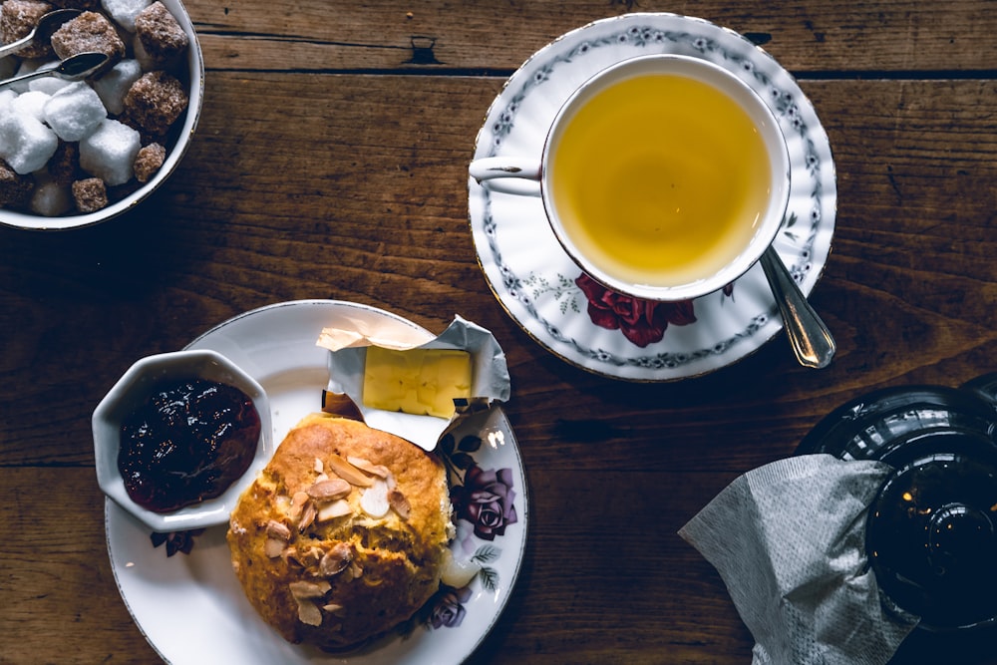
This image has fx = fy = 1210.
### How long is the butter wrapper at its longest point?
About 71 mm

### How wide does the almond scone measure?
About 82 mm

### The white plate near (554,273) width?
About 139 mm

### For a 150 mm opening, is the white teacup narrow enough? (Y/N)
Y

### Find the depth of the white teacup.
About 447 mm

### The small white bowl near (137,396) — how wide is it in reality?
About 71 mm

